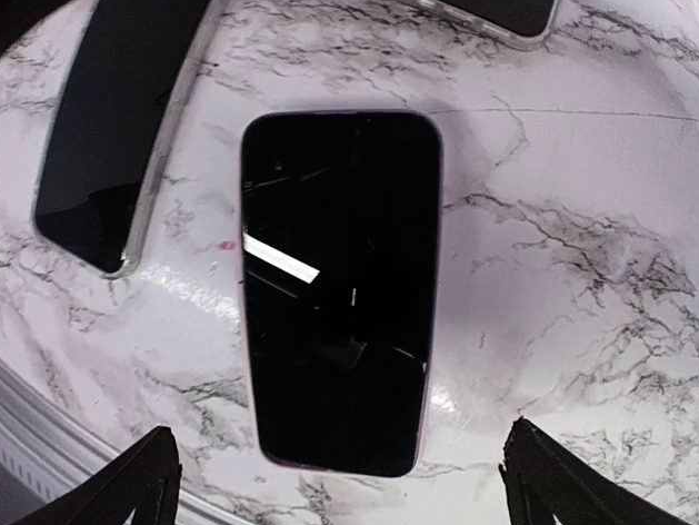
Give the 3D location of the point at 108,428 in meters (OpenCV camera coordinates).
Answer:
(-0.140, 0.097, 0.178)

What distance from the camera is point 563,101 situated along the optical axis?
13.3 centimetres

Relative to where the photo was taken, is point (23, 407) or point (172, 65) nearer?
point (172, 65)

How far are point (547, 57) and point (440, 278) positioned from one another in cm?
10.5

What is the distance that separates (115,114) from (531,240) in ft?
0.610

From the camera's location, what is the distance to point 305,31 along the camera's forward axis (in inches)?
5.41

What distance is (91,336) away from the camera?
16.9 centimetres

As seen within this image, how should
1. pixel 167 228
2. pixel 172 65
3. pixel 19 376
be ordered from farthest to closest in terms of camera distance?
pixel 19 376
pixel 167 228
pixel 172 65

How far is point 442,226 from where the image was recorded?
0.146 meters

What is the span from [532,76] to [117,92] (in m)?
0.179

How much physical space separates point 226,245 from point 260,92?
65 mm

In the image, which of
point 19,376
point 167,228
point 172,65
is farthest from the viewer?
point 19,376

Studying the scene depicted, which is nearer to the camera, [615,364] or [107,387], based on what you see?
[615,364]

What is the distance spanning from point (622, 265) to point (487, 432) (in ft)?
0.320

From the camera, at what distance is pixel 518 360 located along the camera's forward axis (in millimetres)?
152

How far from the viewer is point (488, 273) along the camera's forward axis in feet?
0.483

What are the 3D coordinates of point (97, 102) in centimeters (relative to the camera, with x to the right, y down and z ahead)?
(-11.5, -7.3, 13.8)

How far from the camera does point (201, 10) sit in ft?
0.417

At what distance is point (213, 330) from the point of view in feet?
0.528

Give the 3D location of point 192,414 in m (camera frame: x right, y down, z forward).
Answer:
(-0.077, 0.076, 0.170)

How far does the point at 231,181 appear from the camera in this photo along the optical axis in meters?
0.150

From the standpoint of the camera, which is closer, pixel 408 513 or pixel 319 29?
pixel 319 29

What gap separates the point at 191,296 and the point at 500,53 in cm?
16.8
